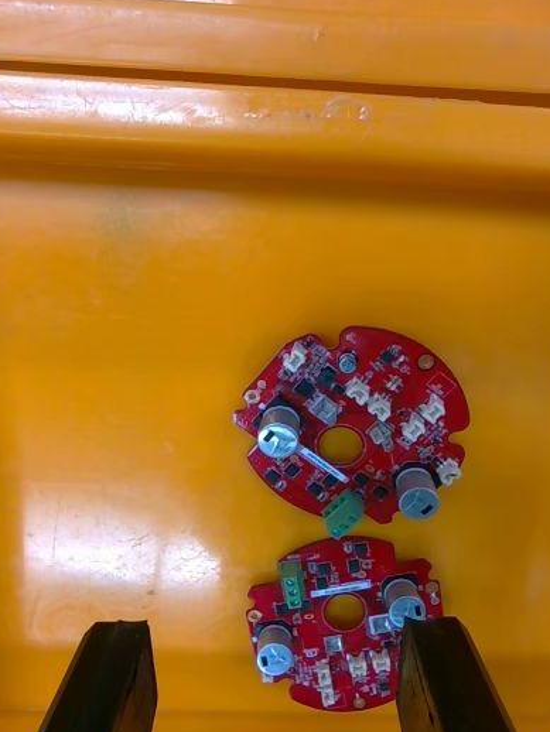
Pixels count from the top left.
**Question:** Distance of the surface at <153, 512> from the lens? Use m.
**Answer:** Its depth is about 0.248 m.

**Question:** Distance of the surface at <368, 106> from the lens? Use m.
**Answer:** Its depth is about 0.141 m.

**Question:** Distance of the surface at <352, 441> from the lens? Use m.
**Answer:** Its depth is about 0.234 m.

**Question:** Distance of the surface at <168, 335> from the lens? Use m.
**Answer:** Its depth is about 0.223 m.

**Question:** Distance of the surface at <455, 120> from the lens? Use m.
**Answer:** Its depth is about 0.142 m.

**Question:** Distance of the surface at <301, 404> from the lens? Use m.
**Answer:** Its depth is about 0.225 m.

